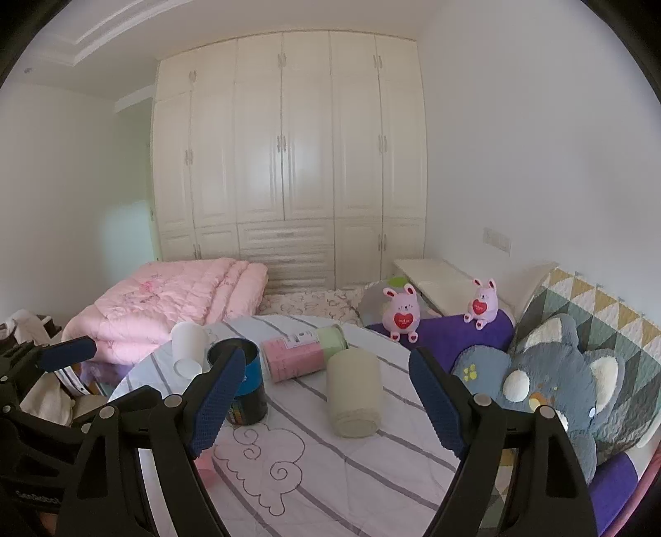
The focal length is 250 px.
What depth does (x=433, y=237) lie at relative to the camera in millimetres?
1880

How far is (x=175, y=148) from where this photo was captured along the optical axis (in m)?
1.655

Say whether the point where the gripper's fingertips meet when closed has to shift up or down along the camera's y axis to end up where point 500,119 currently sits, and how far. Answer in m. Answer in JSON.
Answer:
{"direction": "up", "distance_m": 0.887}

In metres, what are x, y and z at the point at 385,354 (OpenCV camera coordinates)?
(0.106, 0.125, 0.433)

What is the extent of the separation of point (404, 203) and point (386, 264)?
546 millimetres

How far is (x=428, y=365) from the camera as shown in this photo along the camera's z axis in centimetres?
9.5

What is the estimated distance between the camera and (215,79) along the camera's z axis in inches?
57.10

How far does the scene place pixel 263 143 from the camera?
172.5 centimetres

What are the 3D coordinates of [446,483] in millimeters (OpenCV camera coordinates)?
(134, 221, 193)

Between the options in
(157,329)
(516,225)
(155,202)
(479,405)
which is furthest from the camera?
(155,202)

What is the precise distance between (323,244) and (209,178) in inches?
43.05

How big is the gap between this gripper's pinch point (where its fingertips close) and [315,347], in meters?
0.256

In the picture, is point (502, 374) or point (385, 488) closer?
point (385, 488)

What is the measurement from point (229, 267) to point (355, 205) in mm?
1077

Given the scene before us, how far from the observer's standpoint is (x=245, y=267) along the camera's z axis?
1590 mm

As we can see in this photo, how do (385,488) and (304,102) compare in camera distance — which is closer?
(385,488)

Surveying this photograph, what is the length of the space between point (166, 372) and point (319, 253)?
5.789ft

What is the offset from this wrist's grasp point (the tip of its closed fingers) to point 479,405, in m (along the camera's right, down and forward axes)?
(0.053, 0.006, -0.059)

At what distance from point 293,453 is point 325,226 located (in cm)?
186.6

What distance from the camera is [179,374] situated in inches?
14.16

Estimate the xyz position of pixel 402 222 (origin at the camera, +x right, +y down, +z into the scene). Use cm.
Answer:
(63.4, -51.0, 201.0)

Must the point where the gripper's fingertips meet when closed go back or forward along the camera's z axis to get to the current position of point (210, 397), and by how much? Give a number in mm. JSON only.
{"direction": "back", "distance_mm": 55}

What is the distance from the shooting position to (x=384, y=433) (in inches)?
10.90

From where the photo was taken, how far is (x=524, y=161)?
80.8 centimetres

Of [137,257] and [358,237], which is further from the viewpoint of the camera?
[137,257]

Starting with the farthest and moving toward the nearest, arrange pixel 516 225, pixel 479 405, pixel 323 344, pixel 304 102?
pixel 304 102
pixel 516 225
pixel 323 344
pixel 479 405

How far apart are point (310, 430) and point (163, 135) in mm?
2397
